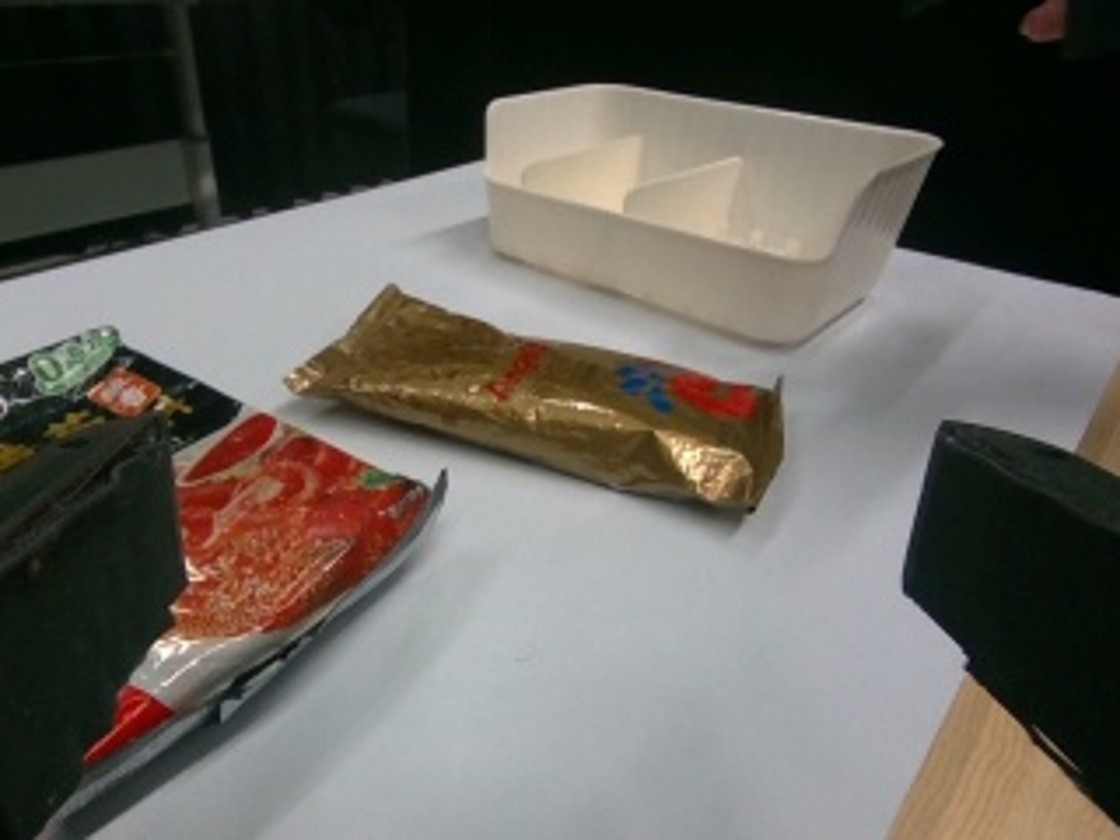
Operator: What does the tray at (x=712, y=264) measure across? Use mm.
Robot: ~234 mm
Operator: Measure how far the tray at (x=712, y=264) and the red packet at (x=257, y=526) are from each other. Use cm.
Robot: ~27.6 cm
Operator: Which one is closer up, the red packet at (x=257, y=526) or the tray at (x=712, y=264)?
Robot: the red packet
